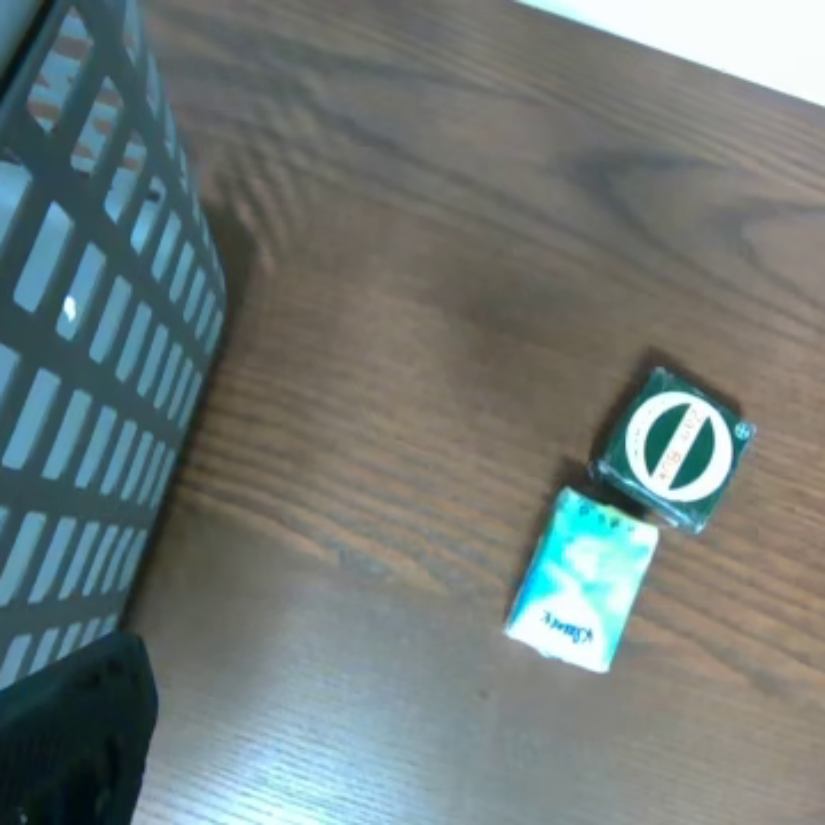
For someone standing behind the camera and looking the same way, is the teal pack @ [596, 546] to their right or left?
Right
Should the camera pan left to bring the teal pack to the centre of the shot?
No
